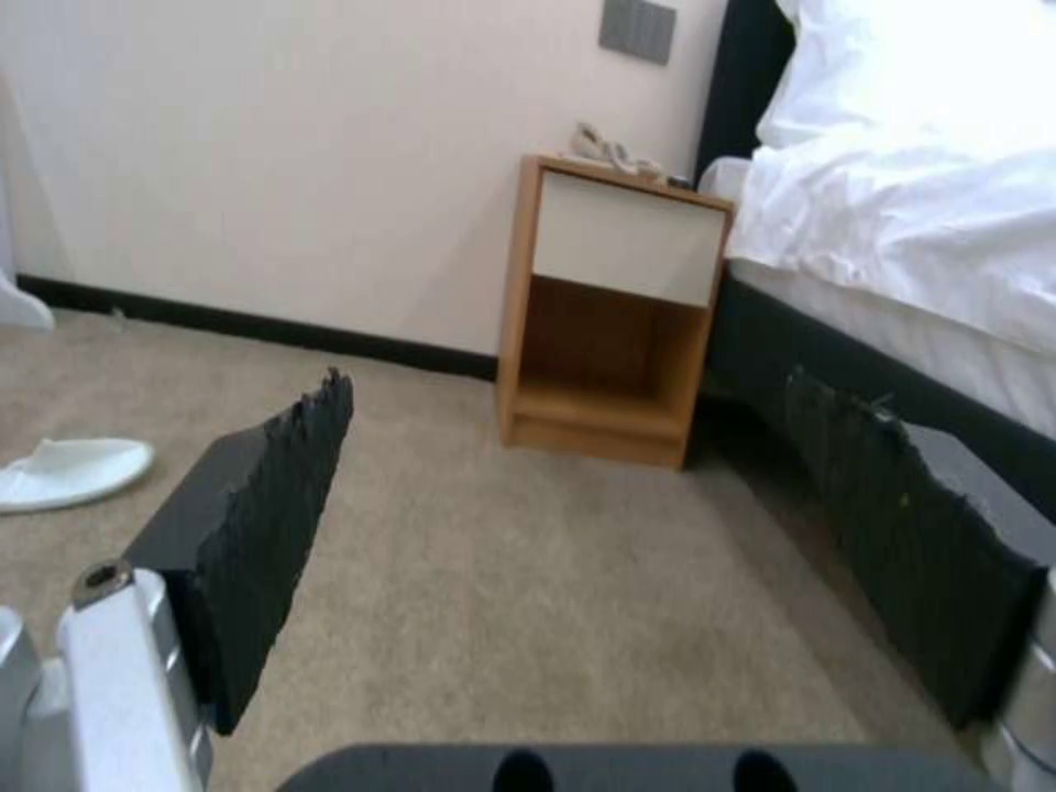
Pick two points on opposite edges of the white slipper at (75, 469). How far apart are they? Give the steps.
Physical span: about 8.8 cm
Edge pixels: (73, 440), (79, 503)
Apparent span = sqrt((79 - 73)^2 + (503 - 440)^2) = 63 px
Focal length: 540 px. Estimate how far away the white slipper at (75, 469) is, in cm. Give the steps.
Distance = focal length * physical span / apparent span = 540 * 8.8 / 63 = 75.4 cm
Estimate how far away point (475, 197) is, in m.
1.302
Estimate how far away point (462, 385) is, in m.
1.351
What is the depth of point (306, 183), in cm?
124.9
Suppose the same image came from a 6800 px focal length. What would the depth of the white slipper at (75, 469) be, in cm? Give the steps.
Distance = focal length * physical span / apparent span = 6800 * 8.8 / 63 = 949.8 cm
